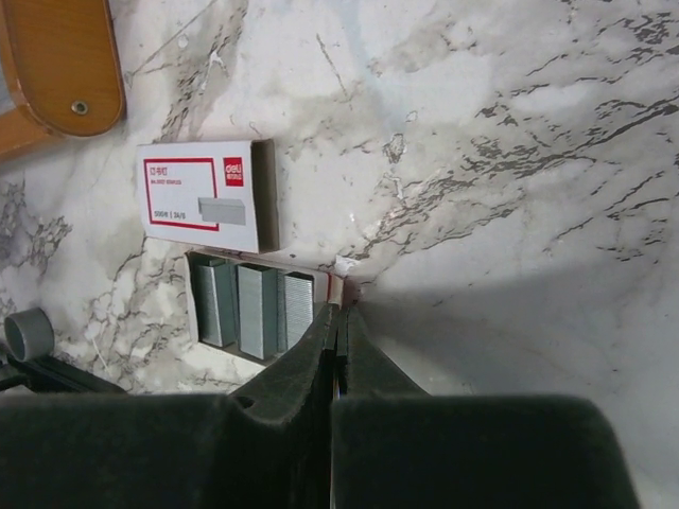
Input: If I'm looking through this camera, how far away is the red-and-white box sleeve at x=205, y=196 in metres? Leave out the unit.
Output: 0.174
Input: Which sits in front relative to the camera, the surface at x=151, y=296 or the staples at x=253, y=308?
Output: staples at x=253, y=308
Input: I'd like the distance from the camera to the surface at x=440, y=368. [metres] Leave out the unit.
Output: 0.140
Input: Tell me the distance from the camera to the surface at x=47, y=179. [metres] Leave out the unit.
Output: 0.271
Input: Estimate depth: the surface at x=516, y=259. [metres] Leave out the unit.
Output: 0.120
